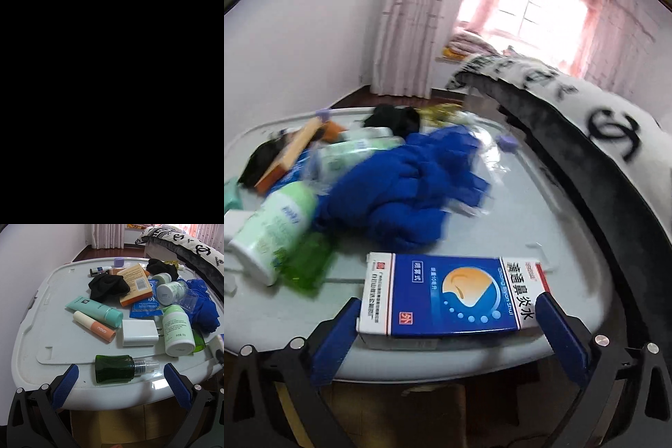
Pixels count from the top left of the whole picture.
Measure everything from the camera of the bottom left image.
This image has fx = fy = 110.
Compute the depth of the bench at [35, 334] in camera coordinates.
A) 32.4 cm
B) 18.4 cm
B
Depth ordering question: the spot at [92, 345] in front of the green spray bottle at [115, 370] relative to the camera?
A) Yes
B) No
B
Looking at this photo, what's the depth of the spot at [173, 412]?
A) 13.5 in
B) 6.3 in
A
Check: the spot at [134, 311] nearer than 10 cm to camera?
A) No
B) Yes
A
